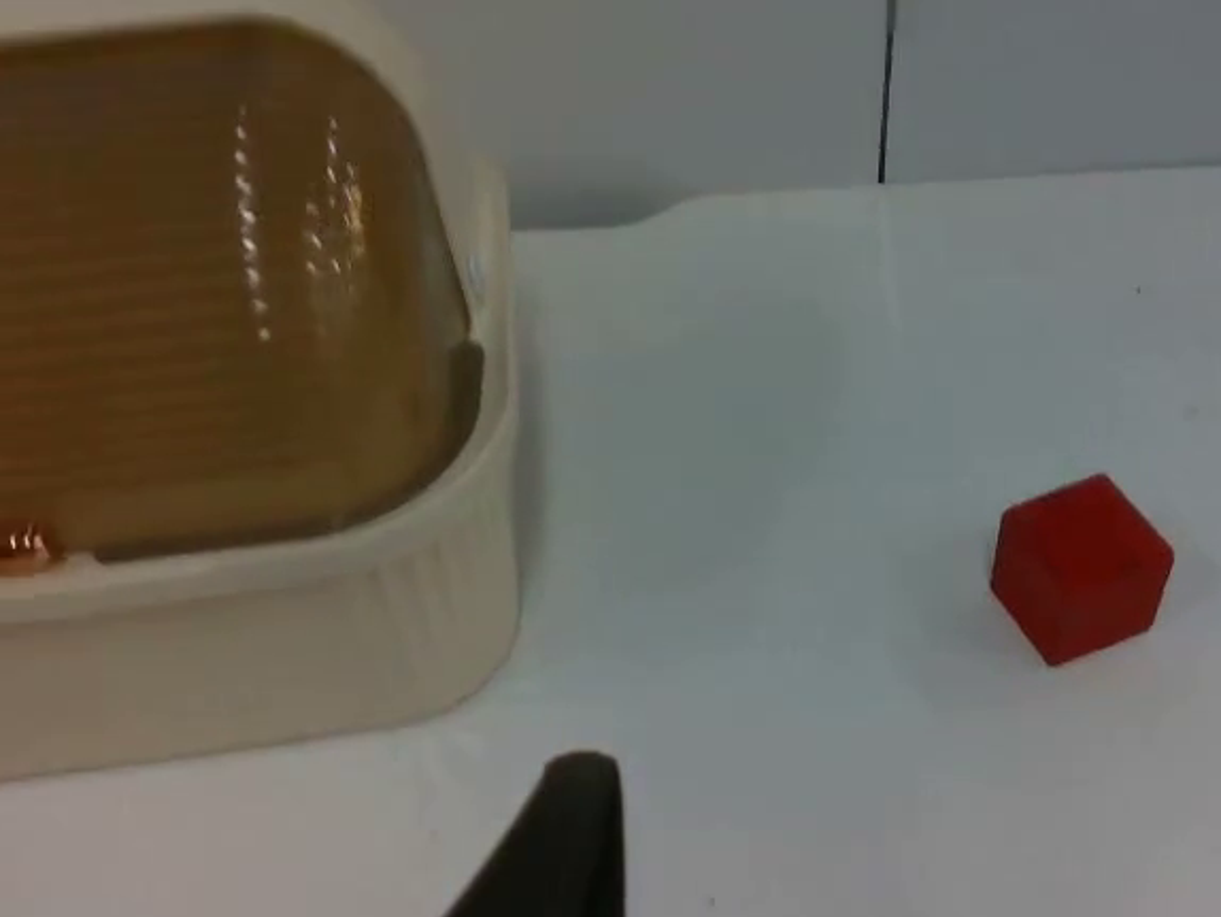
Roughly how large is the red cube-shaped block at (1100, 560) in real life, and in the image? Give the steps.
Physical size ≈ 7.3 cm
Opposite edges: (1001, 599), (1159, 538)
Size in the image = √((1159 - 1001)² + (599 - 538)²) = 169 px
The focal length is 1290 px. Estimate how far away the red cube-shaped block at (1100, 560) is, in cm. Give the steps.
Depth = focal length · physical size / size in the image = 1290 · 7.3 / 169 = 55.7 cm
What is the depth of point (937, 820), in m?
0.505
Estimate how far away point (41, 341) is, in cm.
43.1
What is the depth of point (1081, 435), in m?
0.642
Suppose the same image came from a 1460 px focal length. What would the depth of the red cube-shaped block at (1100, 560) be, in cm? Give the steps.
Depth = focal length · physical size / size in the image = 1460 · 7.3 / 169 = 63.1 cm
